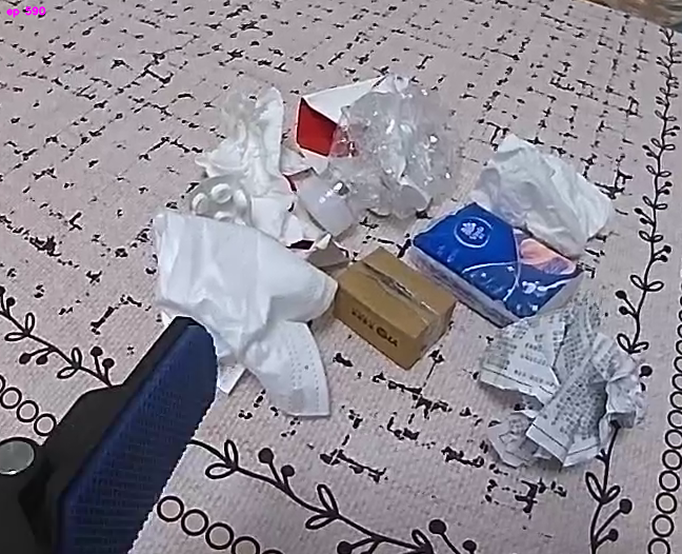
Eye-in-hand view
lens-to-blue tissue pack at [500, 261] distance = 30.6 cm.
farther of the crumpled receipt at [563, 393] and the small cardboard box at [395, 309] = The small cardboard box.
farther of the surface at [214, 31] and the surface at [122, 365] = The surface at [214, 31].
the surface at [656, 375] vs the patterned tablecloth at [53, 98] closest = The surface at [656, 375].
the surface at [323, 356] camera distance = 29.0 cm.
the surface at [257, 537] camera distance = 23.2 cm.
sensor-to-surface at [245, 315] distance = 24.7 cm.
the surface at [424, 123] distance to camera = 35.3 cm.
